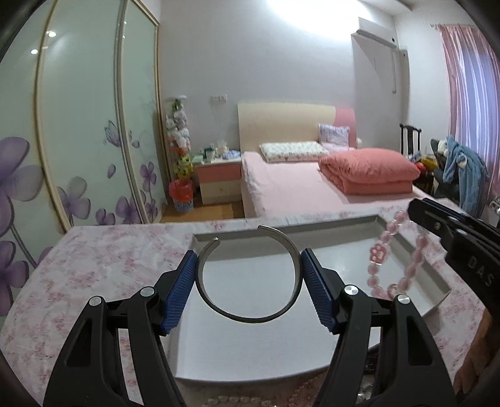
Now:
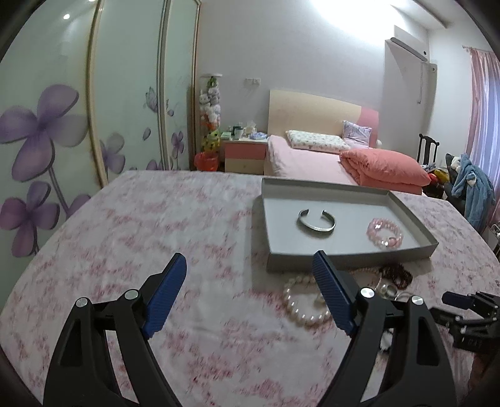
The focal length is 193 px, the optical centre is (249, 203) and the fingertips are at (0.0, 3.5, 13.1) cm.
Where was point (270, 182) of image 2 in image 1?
[204, 239]
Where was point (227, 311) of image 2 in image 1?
out of view
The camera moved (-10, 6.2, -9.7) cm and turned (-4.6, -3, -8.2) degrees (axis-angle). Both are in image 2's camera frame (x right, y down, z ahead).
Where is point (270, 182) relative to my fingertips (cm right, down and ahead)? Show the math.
Same point in image 1: (204, 239)
Lens distortion: small
Without the rotation = (204, 239) rotated by (4.6, 3, 8.2) degrees = (211, 217)
Parallax in x = 211 − 270 = -59 px
Pixels from centre = 211 − 249 = -38 px
Depth = (focal length × move right − pixels from centre × move ahead) ÷ parallax = (193 × (-10) − (-38) × (-9.7)) ÷ (-59) = (-1930 − 368.6) ÷ (-59) = -2298.6 ÷ (-59) = 39.0 cm
Right of the camera = (x − centre x) × depth ÷ focal length = (270 − 249) × 39.0 ÷ 193 = 4.2 cm
Down from the camera = (y − centre y) × depth ÷ focal length = (182 − 203) × 39.0 ÷ 193 = -4.2 cm
Offset = (right, down, depth) − fingertips = (4.2, -4.2, 39.0) − (0.0, 3.5, 13.1) = (4.2, -7.7, 25.9) cm
Between the fingers? no
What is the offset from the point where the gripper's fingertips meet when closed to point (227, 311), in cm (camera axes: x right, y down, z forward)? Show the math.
Same point in image 1: out of view, so can't triangulate
Depth by eye ≈ 17.6 cm
Right of the camera ≈ -2.3 cm
Down from the camera ≈ 11.2 cm
Offset = (right, down, depth) − fingertips = (-2.3, 11.2, 17.6) − (0.0, 3.5, 13.1) = (-2.3, 7.7, 4.5) cm
Between the fingers? no
